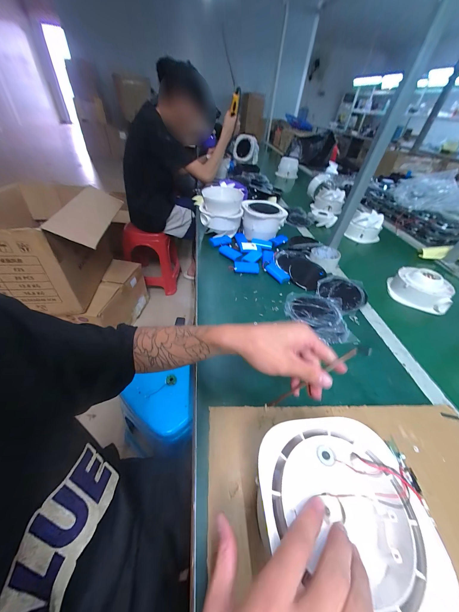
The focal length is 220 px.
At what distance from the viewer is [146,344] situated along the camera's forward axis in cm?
33.4

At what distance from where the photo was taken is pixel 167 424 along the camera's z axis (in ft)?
2.035

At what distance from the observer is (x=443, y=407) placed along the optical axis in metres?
0.366

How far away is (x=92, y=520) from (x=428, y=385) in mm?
569

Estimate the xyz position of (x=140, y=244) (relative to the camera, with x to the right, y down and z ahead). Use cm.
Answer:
(-60.0, -41.3, 149.5)

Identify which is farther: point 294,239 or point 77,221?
point 77,221

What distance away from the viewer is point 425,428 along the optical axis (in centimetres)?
33.9

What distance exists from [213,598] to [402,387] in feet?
1.308

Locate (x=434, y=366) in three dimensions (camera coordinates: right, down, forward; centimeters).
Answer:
(47.9, 14.2, 51.9)

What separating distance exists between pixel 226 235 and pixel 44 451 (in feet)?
2.203

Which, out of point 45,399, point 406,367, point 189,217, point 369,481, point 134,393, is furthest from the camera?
point 189,217

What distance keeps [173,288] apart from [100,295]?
1.713 feet

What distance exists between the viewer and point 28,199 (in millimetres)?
1152

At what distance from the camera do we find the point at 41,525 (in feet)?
0.799

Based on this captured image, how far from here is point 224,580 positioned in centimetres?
15.8

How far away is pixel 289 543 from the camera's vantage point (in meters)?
0.155

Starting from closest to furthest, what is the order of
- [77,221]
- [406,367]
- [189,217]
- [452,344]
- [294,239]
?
[406,367] → [452,344] → [294,239] → [77,221] → [189,217]

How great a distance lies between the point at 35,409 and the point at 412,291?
0.789m

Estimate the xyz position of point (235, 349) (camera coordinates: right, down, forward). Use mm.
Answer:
(7, 53, 269)

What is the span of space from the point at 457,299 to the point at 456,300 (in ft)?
0.040

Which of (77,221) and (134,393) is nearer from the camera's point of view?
(134,393)

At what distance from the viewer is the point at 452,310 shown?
1.917 feet
